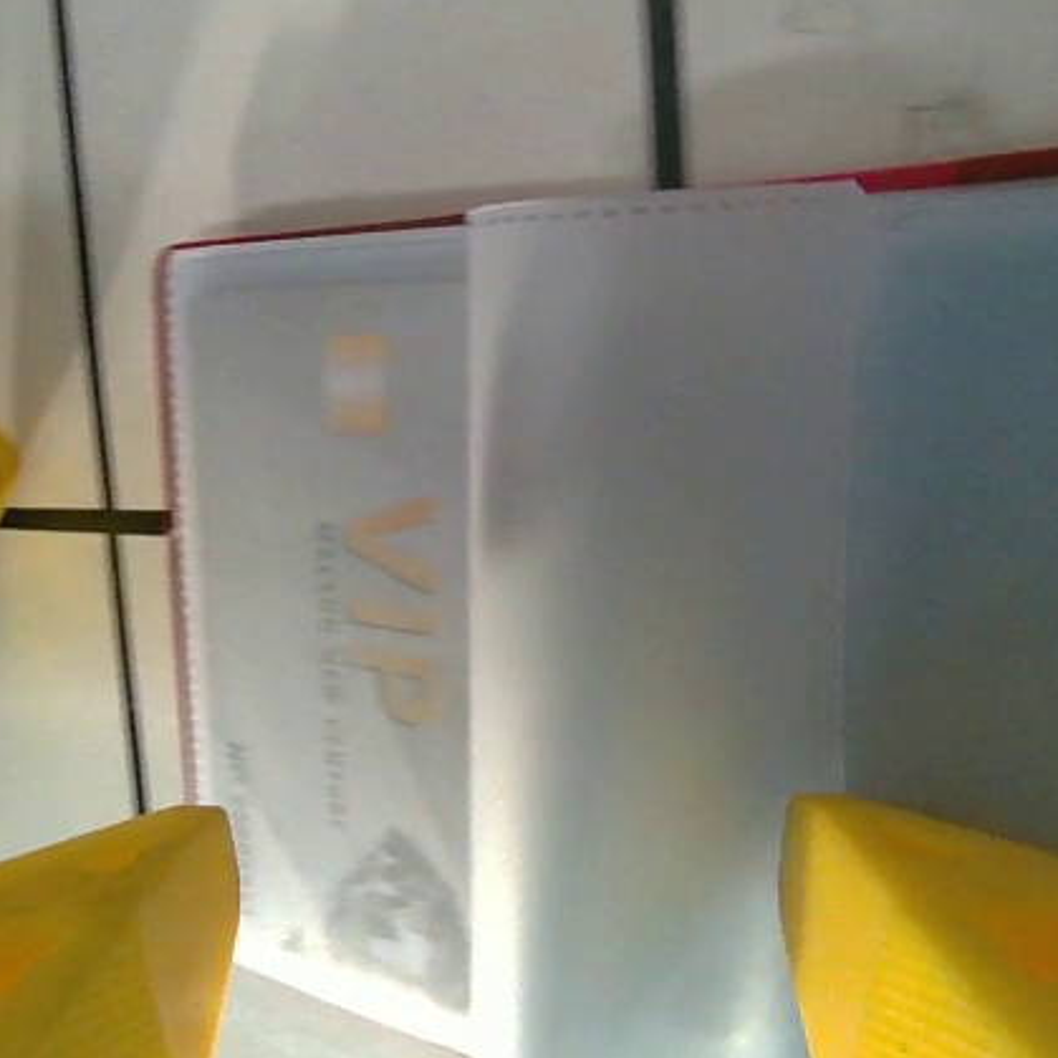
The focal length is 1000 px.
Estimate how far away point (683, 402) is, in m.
0.089
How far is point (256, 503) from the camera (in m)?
0.124
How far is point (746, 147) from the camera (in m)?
0.097
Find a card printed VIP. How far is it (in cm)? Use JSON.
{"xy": [357, 683], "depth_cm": 11.9}
